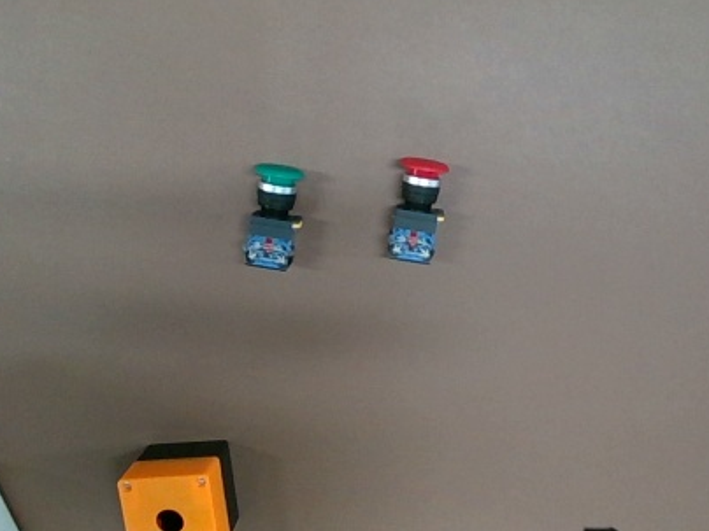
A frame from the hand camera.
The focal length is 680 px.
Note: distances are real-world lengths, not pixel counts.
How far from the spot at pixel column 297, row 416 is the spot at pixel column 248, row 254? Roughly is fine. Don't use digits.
one hundred fifty millimetres
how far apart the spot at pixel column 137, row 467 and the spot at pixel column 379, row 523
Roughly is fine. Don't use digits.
two hundred twelve millimetres
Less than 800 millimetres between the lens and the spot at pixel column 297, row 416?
yes
